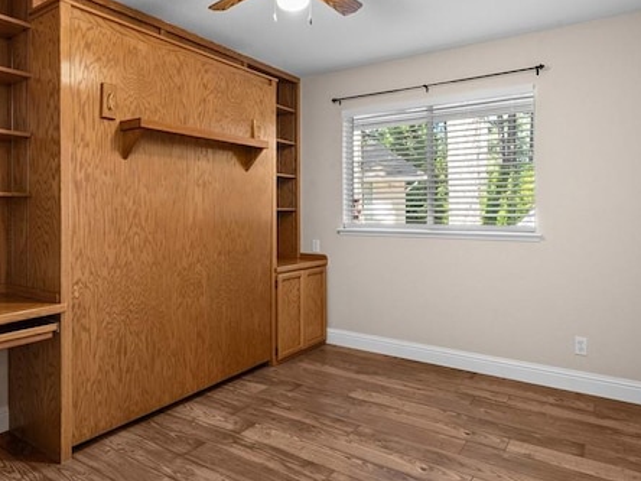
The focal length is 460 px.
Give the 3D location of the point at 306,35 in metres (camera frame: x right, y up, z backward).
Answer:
(-0.10, 1.51, -3.32)

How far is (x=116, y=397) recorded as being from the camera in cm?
249

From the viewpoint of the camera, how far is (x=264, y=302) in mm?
3578

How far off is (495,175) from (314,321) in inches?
76.3

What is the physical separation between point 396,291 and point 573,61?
2133 mm

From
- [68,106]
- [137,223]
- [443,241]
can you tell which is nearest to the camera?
[68,106]

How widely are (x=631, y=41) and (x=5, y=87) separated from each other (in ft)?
12.5

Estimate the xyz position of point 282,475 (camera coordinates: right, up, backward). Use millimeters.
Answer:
(-185, -1091, -2221)

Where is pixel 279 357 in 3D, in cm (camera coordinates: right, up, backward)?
(-34, -93, -375)

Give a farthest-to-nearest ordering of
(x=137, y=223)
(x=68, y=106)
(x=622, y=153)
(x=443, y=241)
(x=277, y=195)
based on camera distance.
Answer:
(x=277, y=195) → (x=443, y=241) → (x=622, y=153) → (x=137, y=223) → (x=68, y=106)

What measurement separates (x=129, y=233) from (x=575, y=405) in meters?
2.95

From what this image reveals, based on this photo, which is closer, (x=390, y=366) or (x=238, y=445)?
(x=238, y=445)

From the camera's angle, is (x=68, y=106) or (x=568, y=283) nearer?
(x=68, y=106)

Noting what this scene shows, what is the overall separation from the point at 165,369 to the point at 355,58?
2838 millimetres

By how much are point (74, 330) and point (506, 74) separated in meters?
3.31

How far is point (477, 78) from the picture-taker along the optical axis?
3.57 meters

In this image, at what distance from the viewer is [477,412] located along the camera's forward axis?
2.98 m

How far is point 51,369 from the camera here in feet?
7.38

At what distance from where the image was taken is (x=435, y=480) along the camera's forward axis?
88.2 inches

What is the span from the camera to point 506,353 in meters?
3.60

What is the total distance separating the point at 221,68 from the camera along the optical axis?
3070 mm

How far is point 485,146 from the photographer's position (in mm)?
3591
